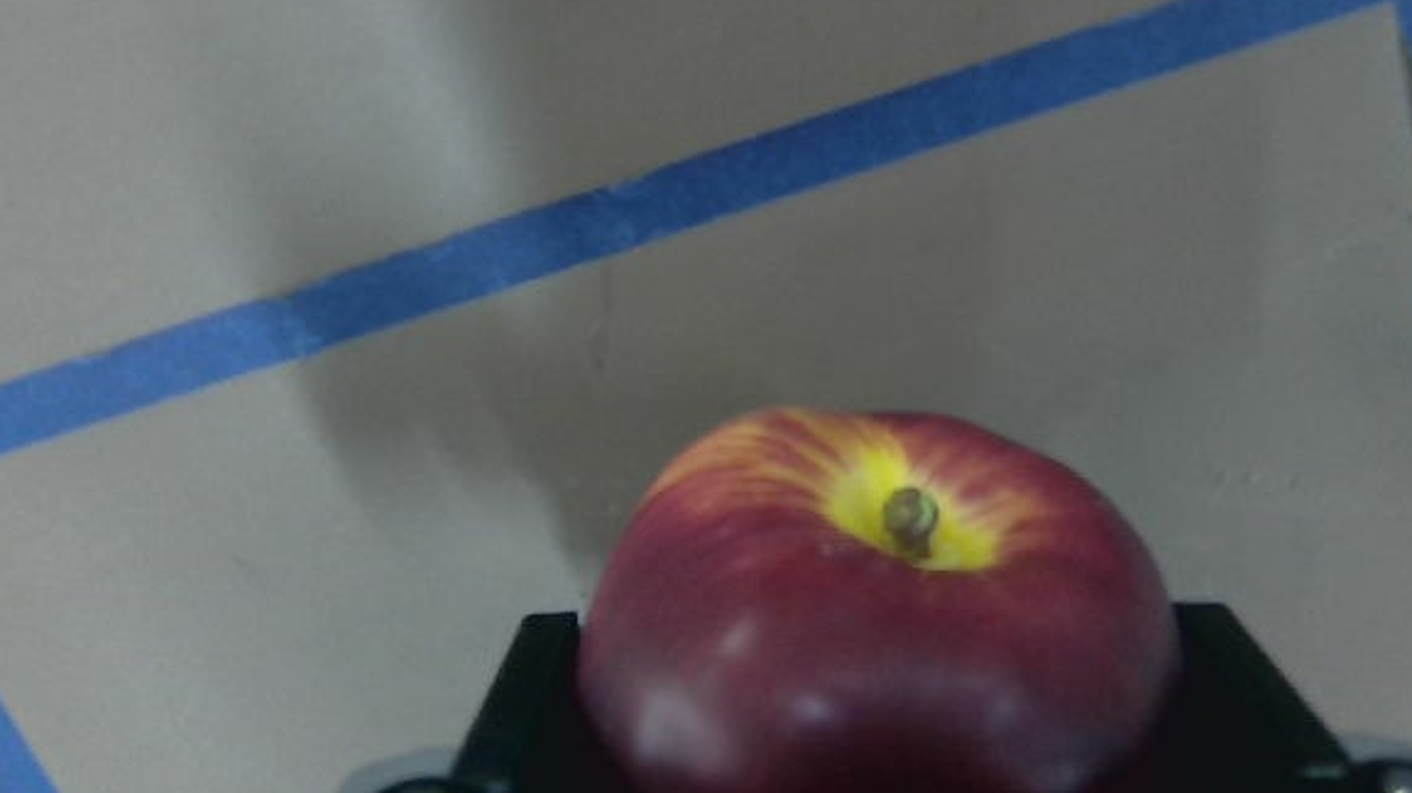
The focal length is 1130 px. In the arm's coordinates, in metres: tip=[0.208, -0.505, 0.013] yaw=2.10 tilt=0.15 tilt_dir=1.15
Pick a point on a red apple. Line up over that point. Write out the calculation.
Red apple: at (860, 618)
Spot straight below the gripper: (850, 578)
Offset right in the picture ≈ -0.007 m
Offset up in the picture ≈ 0.028 m (measured in the arm's xy plane; from this camera angle, the point appears below the landing spot)
Picture right, in the arm's axes = (cos(yaw), sin(yaw)) = (cos(2.10), sin(2.10)) = (-0.505, 0.863)
Picture up, in the arm's axes = (-sin(yaw), cos(yaw)) = (-0.863, -0.505)
Move = offset right × picture right + offset up × picture up = -0.007 × (-0.505, 0.863) + 0.028 × (-0.863, -0.505) = (-0.021, -0.020) m
Target = tip + move = (0.208, -0.505) + (-0.021, -0.020) = (0.187, -0.525) m
Length of the move = √((-0.021)² + (-0.020)²) = 0.029 m
Already lined up (within 0.02 m)? 0.029 ≥ 0.02, so no
